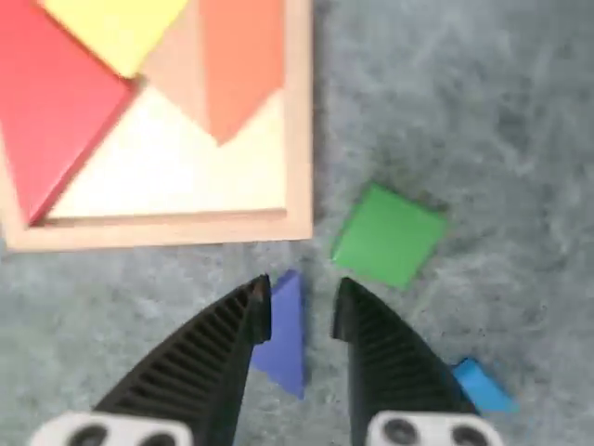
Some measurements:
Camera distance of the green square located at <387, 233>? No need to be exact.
17cm.
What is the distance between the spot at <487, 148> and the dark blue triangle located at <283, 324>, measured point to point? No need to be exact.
11cm.
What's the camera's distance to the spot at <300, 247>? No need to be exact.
18cm.
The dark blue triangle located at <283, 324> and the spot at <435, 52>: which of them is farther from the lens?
The dark blue triangle located at <283, 324>.
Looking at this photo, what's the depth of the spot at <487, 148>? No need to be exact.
16cm.
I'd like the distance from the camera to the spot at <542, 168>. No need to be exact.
16cm.
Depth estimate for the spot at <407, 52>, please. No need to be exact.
15cm.
